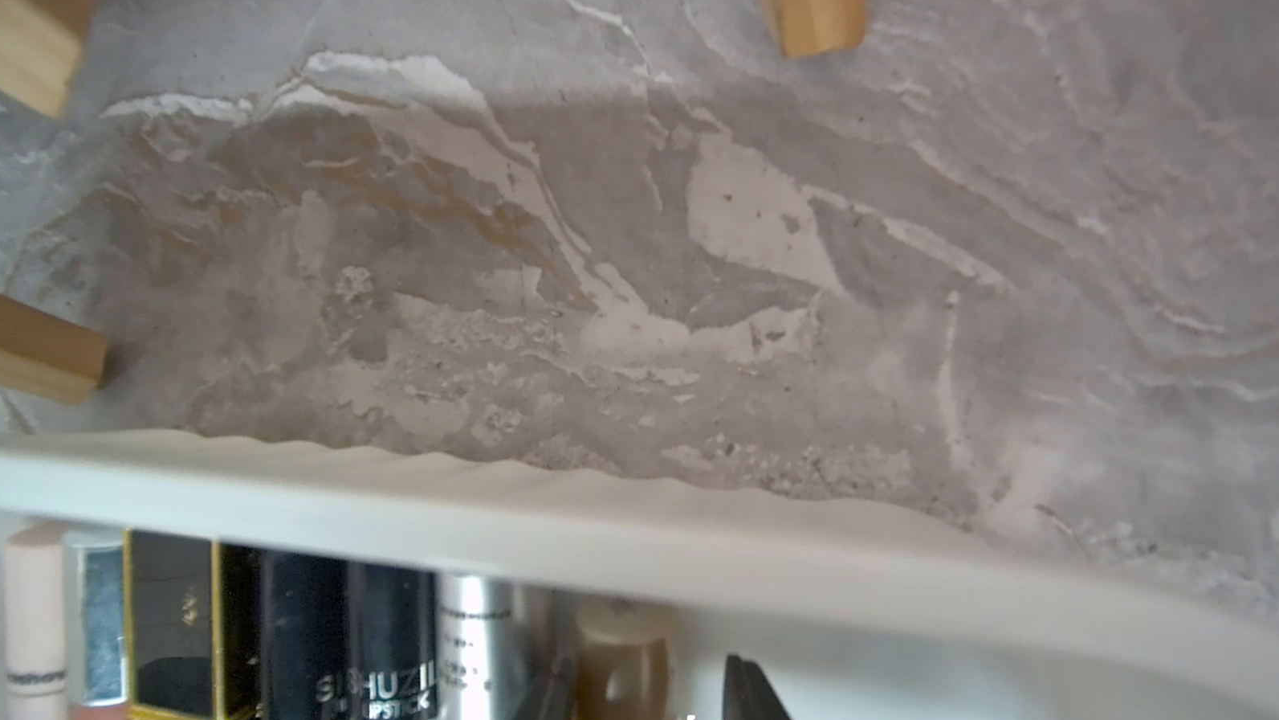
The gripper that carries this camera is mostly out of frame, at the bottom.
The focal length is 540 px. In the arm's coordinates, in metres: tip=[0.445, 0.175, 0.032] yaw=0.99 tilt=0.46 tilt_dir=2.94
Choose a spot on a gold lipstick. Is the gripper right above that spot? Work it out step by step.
Gold lipstick: pixel (622, 714)
Spot straight below the gripper: (683, 700)
Offset right in the image: about -0.009 m
Offset up in the image: about 0.000 m
Image right, in the arm's axes = (cos(yaw), sin(yaw)) = (cos(0.99), sin(0.99)) = (0.549, 0.836)
Image up, in the arm's axes = (-sin(yaw), cos(yaw)) = (-0.836, 0.549)
Move = offset right * image right + offset up * image up = -0.009 * (0.549, 0.836) + 0.000 * (-0.836, 0.549) = (-0.005, -0.008) m
New position = tip + move = (0.445, 0.175) + (-0.005, -0.008) = (0.440, 0.167) m
Length of the move = sqrt((-0.005)^2 + (-0.008)^2) = 0.009 m
Lined up (within 0.02 m)? 0.009 < 0.02, so yes
